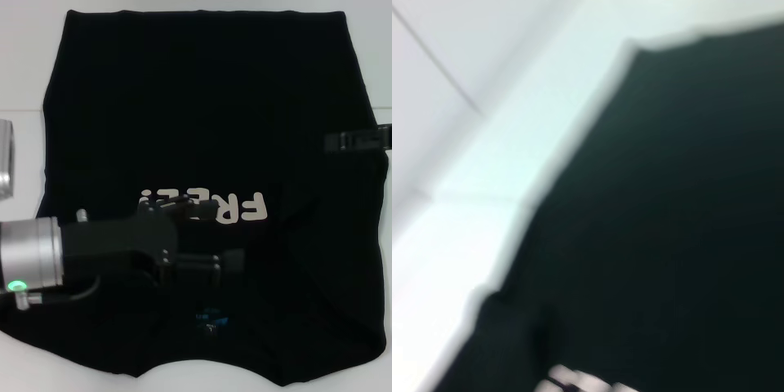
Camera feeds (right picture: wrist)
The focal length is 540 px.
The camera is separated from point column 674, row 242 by 44.7 cm.
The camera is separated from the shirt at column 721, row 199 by 45.2 cm.
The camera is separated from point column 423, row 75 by 88.0 cm.
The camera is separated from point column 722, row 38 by 61.4 cm.
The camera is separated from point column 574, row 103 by 69.9 cm.
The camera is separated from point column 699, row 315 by 38.8 cm.
